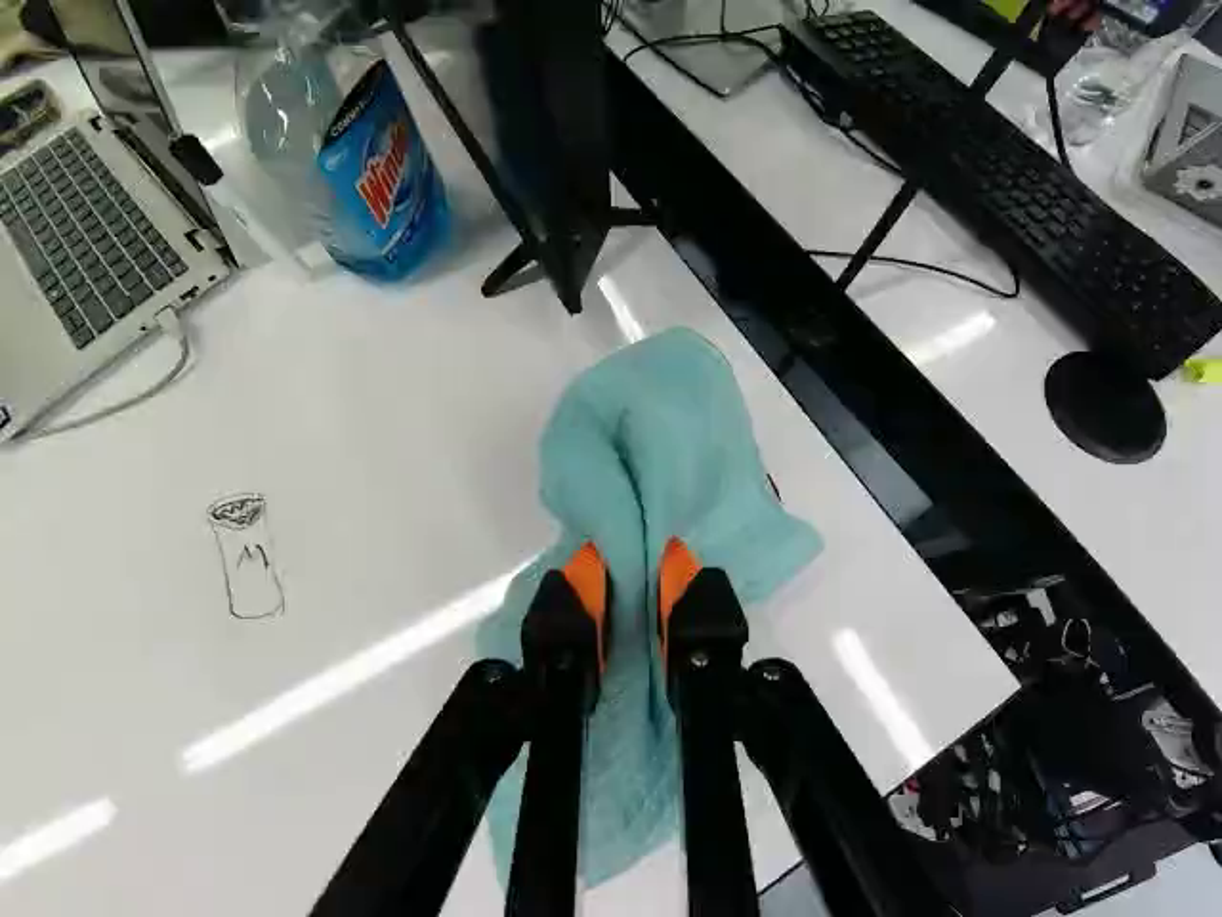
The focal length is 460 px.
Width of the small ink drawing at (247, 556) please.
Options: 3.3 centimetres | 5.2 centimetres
3.3 centimetres
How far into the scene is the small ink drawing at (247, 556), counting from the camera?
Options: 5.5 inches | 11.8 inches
11.8 inches
